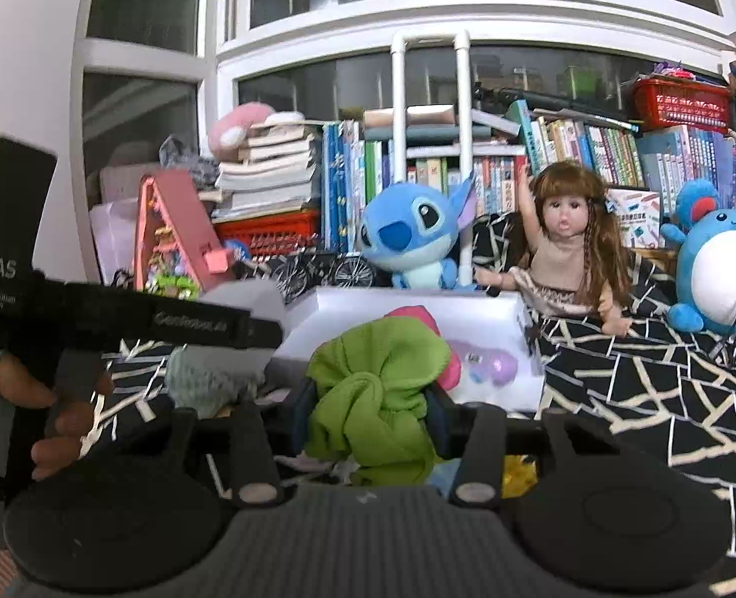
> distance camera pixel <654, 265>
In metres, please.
about 0.459 metres
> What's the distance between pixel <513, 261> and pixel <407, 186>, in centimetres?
about 21.1 centimetres
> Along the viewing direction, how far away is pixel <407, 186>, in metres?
about 0.502 metres
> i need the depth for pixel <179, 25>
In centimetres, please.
about 66.5 centimetres
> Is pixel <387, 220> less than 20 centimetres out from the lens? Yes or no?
no
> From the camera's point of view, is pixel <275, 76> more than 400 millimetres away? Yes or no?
yes
